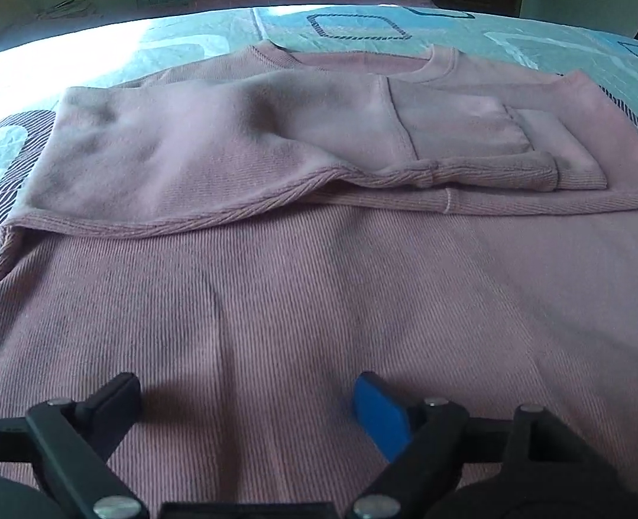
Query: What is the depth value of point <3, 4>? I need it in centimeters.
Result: 144.8 cm
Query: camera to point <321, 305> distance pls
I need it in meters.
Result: 0.180 m
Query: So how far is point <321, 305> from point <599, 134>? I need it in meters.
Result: 0.310 m
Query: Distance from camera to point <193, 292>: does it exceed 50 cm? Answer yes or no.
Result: no
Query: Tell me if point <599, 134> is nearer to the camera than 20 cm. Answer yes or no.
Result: no
